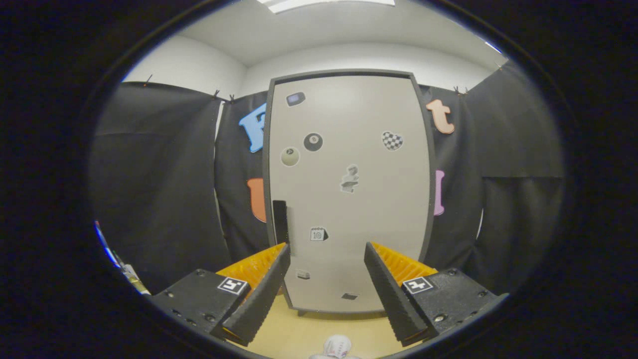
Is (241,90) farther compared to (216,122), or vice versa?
(241,90)

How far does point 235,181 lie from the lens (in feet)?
3.09

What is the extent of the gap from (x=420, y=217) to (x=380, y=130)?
25.0 cm

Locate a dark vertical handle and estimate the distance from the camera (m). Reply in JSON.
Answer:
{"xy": [279, 220], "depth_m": 0.358}

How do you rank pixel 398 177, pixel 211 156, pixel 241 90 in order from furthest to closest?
pixel 241 90
pixel 211 156
pixel 398 177

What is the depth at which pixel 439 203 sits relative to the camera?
30.45 inches

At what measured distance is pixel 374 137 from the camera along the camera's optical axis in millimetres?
333

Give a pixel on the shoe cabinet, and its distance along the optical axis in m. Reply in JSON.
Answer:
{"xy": [348, 199], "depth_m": 0.348}

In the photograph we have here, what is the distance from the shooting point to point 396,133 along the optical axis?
0.32 metres

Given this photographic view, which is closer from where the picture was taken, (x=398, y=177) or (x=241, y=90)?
(x=398, y=177)

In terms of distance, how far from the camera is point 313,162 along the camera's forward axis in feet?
1.17

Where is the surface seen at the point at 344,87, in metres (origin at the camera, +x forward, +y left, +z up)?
(0.337, -0.052, 0.272)

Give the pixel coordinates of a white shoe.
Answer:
[337,347]

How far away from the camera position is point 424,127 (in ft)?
1.01

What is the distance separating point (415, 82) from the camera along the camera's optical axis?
29.6cm

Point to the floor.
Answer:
(319,329)

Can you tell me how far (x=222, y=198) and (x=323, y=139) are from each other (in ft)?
3.07

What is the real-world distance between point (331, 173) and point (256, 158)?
771mm

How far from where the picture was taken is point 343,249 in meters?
0.35

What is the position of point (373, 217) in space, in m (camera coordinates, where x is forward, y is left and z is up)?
(0.339, -0.111, -0.093)

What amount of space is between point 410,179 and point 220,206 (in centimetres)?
111.8
